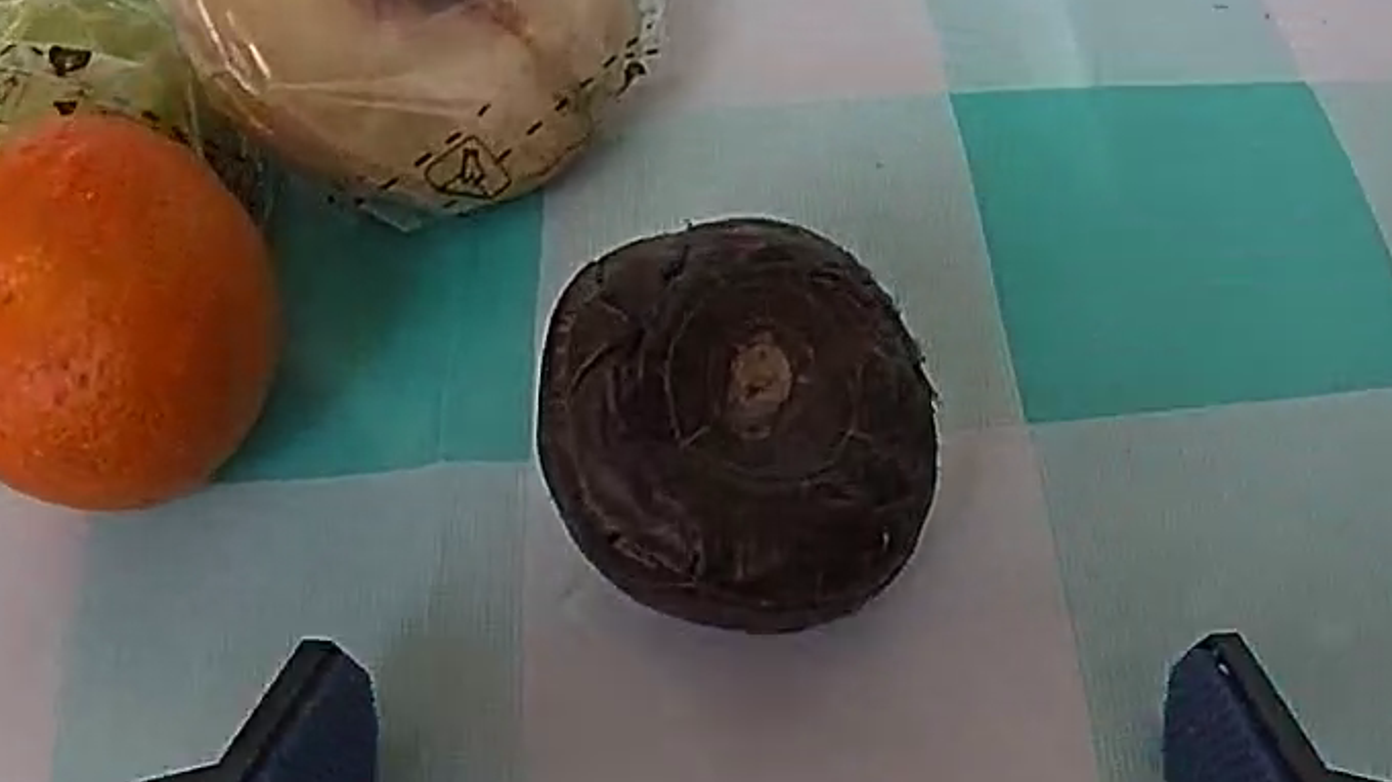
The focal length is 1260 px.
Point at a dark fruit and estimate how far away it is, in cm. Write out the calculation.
Pixel: (733, 398)
Edges: (736, 220), (736, 629)
Span in the image = 629 - 220 = 409 px
True span: about 4.1 cm
Distance = focal length * true span / span in the image = 1260 * 4.1 / 409 = 12.6 cm
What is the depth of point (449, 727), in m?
0.123
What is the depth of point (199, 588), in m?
0.133
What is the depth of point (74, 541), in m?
0.137
